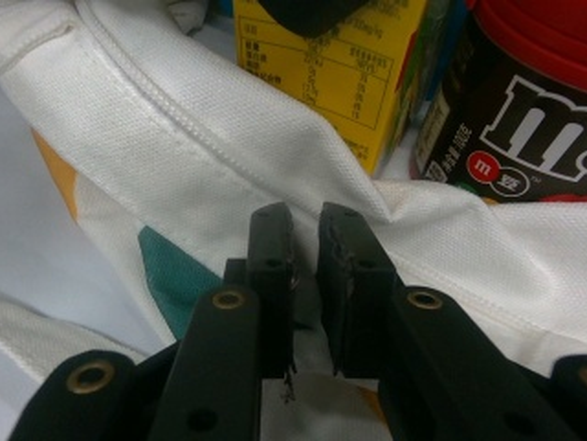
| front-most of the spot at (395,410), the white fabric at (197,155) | the spot at (395,410) |
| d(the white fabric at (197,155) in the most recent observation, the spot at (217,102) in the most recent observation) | 0.5 inches |
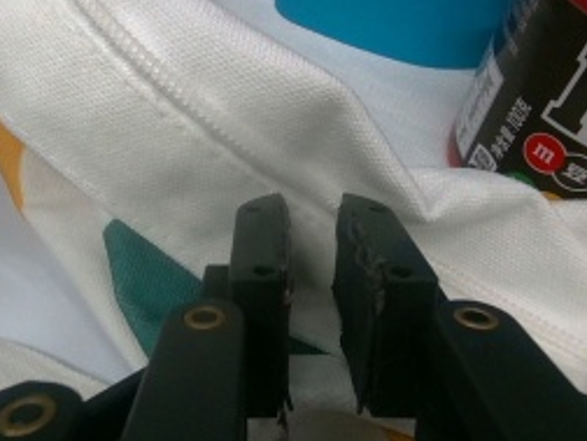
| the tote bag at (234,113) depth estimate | 3.6 inches |
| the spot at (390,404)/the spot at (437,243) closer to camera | the spot at (390,404) |
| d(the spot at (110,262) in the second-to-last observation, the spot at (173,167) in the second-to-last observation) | 1.7 inches |
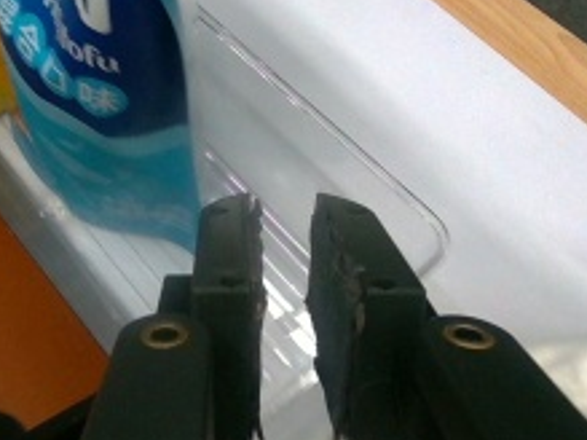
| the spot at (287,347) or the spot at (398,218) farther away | the spot at (398,218) |
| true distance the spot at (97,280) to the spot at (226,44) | 6.0 inches |
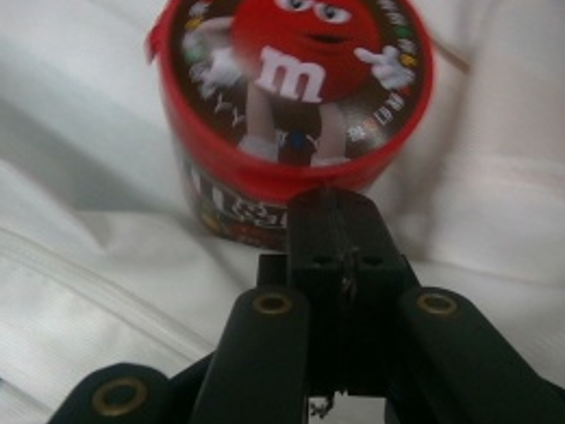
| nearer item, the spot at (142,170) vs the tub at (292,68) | the tub at (292,68) |
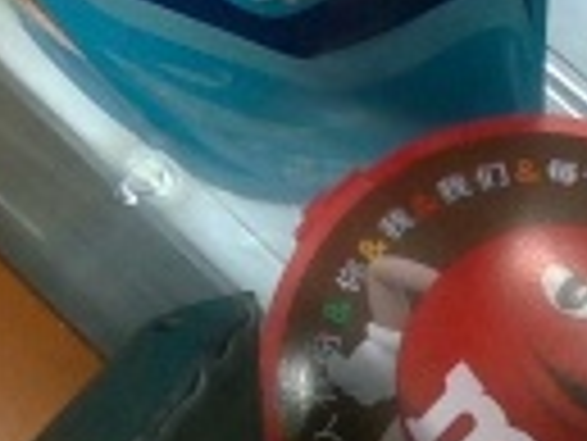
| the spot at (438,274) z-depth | 3.5 inches |
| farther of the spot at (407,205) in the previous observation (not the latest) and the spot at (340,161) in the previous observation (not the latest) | the spot at (407,205) in the previous observation (not the latest) |
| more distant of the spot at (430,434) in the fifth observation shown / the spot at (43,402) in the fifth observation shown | the spot at (43,402) in the fifth observation shown |
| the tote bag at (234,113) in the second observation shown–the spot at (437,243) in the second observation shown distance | 1.7 inches |
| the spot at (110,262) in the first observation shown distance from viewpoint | 4.6 inches |
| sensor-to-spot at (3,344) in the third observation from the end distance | 6.2 inches |
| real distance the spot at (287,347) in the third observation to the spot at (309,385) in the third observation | 0.7 inches |
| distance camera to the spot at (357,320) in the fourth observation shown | 3.1 inches |
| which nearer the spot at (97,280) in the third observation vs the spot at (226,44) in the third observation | the spot at (97,280) in the third observation |
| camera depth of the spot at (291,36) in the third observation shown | 12.9 inches |
